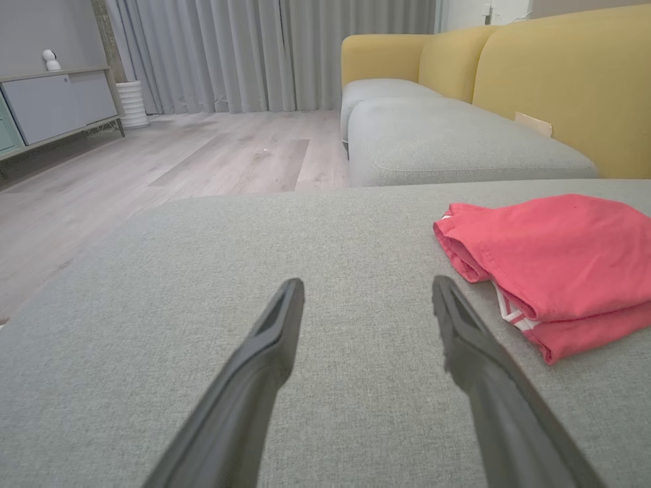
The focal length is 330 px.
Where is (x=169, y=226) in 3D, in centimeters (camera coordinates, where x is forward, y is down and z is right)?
(43.6, -2.2, -19.3)

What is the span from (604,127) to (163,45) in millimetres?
3954

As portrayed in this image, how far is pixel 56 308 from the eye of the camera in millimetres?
314

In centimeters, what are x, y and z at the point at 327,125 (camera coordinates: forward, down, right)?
(291.2, -102.1, 2.0)

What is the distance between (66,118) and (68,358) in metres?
2.561

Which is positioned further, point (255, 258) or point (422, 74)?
point (422, 74)

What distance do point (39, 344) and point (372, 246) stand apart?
0.947 ft

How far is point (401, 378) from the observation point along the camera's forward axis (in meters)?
0.209

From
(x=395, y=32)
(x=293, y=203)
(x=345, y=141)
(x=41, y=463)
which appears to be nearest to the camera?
(x=41, y=463)

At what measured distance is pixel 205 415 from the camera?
62 mm

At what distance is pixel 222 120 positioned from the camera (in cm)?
328.9

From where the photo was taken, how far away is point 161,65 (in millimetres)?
3572

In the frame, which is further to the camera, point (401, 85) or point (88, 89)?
point (88, 89)

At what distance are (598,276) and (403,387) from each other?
6.89 inches

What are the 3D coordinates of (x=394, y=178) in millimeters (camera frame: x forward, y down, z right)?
(708, -142, 148)

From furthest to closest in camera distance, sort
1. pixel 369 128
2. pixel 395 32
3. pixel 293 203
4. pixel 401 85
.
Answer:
pixel 395 32 > pixel 401 85 > pixel 369 128 > pixel 293 203

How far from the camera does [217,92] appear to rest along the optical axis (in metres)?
3.677

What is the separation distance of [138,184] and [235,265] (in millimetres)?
1691

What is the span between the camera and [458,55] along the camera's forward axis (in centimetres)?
168.5

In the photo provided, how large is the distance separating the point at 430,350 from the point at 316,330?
0.085 m

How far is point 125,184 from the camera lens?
5.811 feet

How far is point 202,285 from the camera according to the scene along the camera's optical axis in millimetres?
309

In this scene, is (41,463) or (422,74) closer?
(41,463)
